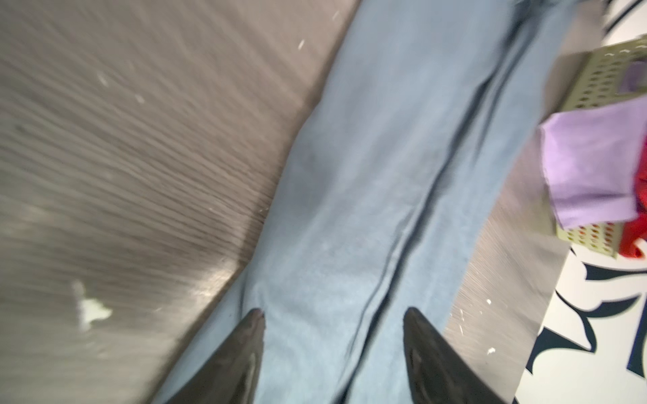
Question: what depth is the spot at (190, 219) at
A rough figure will do.
Answer: I'd say 4 inches.

Question: Am I right that the spot at (248, 357) is closer to the camera than the spot at (398, 326), or not? True or false?
Answer: true

Question: Which of the spot at (155, 133) or the spot at (541, 142) is the shorter distance from the camera?
Answer: It's the spot at (155, 133).

Question: Which has the larger distance to the camera, the spot at (578, 282) or the spot at (348, 63)?
Answer: It would be the spot at (578, 282).

Question: Estimate the real-world distance between the spot at (190, 219) and the spot at (578, 282). A rough figure will do.
Answer: About 34 inches.

Question: How far is the spot at (398, 326) away from the spot at (541, 142)? A rough figure will do.
Answer: They're about 13 inches apart.

